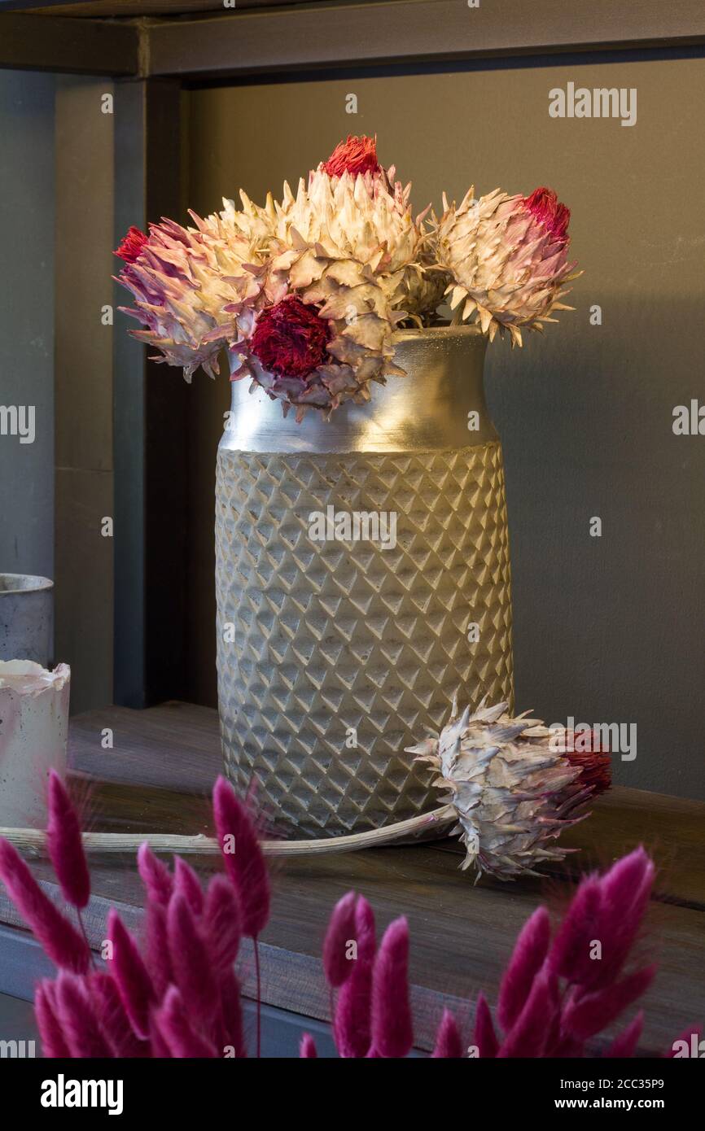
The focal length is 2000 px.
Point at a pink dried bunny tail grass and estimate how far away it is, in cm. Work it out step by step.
Pixel: (243, 869)
Endpoints: (224, 779), (258, 1054)
Size in pixels = √((258 − 224)² + (1054 − 779)²) = 277 px
Actual size ≈ 10.2 cm
Distance = focal length × actual size ÷ size in pixels = 2000 × 10.2 ÷ 277 = 73.6 cm
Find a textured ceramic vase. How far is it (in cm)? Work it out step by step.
Pixel: (360, 595)
Endpoints: (310, 835), (409, 333)
Size in pixels = √((409 − 310)² + (835 − 333)²) = 512 px
Actual size ≈ 29.2 cm
Distance = focal length × actual size ÷ size in pixels = 2000 × 29.2 ÷ 512 = 114.1 cm
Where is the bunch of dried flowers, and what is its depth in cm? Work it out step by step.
Pixel: (339, 280)
Endpoints: (129, 310), (567, 249)
Size in pixels = √((567 − 129)² + (310 − 249)²) = 442 px
Actual size ≈ 24.5 cm
Distance = focal length × actual size ÷ size in pixels = 2000 × 24.5 ÷ 442 = 110.9 cm
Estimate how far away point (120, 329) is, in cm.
150.1
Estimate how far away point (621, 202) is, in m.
1.351
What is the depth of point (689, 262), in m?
1.329
